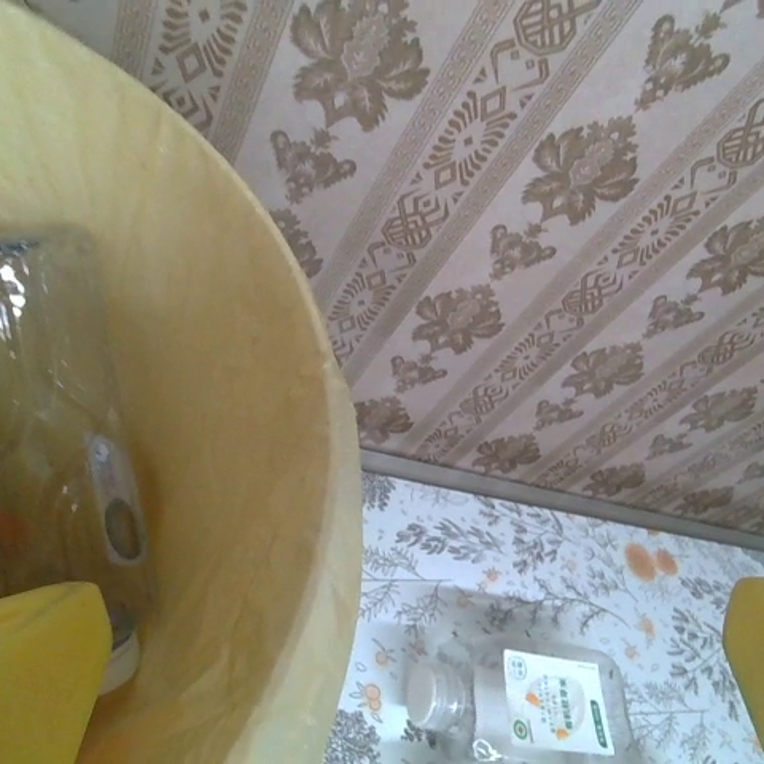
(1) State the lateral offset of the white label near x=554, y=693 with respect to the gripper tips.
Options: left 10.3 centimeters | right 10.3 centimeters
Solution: right 10.3 centimeters
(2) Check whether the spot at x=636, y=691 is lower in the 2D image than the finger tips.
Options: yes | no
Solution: yes
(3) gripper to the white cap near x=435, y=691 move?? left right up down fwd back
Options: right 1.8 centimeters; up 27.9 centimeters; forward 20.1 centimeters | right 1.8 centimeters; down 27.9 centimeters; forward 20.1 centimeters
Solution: right 1.8 centimeters; down 27.9 centimeters; forward 20.1 centimeters
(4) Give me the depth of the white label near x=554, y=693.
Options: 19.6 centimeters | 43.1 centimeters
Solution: 43.1 centimeters
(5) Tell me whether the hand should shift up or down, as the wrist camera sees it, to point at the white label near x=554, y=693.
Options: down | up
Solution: down
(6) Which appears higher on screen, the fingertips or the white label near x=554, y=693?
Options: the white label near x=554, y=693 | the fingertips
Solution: the fingertips
